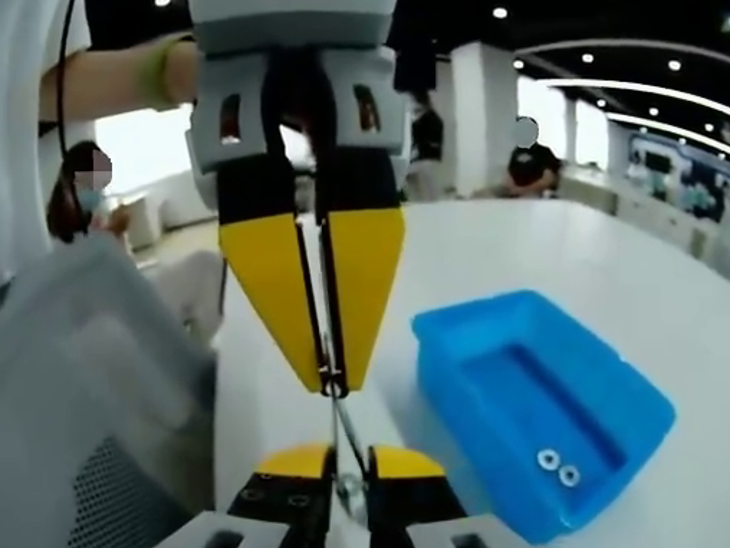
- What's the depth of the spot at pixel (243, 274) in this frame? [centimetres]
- Roughly 7.4 cm.
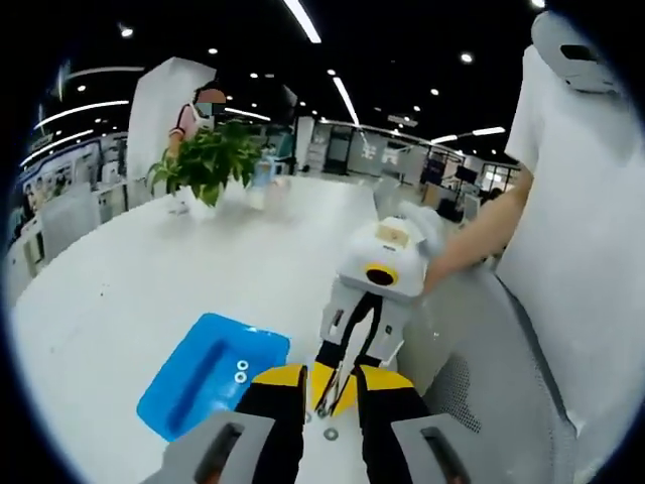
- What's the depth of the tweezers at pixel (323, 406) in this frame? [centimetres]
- Roughly 16.9 cm.
